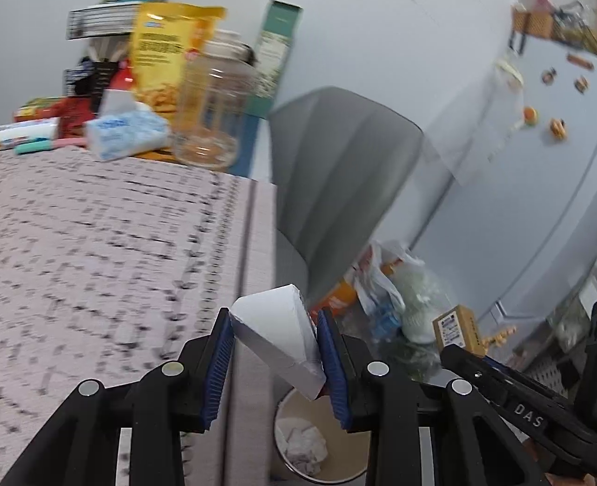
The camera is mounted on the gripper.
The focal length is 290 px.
**Question:** What's the distance to the spot at column 235, row 155 from the camera position? Roughly is fine. Spell it out.
**Answer:** four hundred eighty-one millimetres

**Question:** What's the distance from my viewpoint to the spot at column 206, row 78? Roughly is fine. Spell it out.
**Answer:** three hundred sixty-two millimetres

**Question:** Which object, the spot at column 415, row 169 or the spot at column 385, row 199, has more distance to the camera?
**Answer:** the spot at column 415, row 169

**Question:** depth from camera for the spot at column 287, row 283
Roughly is fine. Spell it out.
**Answer:** seven hundred twenty-four millimetres

**Question:** distance camera the spot at column 207, row 316
Roughly is fine. Spell it out.
**Answer:** two hundred forty-five millimetres

